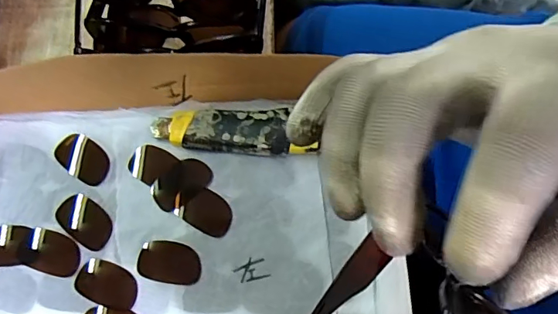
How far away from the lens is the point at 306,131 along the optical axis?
7.86 inches

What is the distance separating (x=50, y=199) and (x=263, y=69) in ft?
0.675

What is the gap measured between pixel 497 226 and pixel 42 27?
0.466m

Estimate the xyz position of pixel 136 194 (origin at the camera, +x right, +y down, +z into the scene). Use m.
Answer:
(-0.117, 0.031, 0.396)

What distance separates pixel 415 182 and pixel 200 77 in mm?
284

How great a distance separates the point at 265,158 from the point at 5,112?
8.89 inches

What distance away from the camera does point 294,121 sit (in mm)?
201

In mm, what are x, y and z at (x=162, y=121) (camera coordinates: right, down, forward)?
(-99, -31, 411)

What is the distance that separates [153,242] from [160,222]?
17mm

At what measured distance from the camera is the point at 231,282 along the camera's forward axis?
1.245 feet

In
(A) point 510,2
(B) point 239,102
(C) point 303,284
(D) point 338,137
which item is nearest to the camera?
(D) point 338,137

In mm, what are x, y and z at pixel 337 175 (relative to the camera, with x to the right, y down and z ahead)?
(21, 6, 170)

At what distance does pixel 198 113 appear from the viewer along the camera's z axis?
0.409m

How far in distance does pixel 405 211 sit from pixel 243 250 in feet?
0.826

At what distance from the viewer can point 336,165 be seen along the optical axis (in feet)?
0.557

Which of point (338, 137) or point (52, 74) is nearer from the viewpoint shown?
point (338, 137)

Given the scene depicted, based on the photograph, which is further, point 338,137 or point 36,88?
point 36,88

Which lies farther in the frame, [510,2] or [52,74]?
[510,2]

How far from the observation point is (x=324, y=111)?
0.200 metres

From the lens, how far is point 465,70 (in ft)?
0.501

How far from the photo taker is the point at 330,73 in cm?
20.3

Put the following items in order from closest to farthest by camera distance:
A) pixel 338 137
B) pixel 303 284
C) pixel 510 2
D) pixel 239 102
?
1. pixel 338 137
2. pixel 303 284
3. pixel 239 102
4. pixel 510 2

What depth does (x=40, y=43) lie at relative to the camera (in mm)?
462
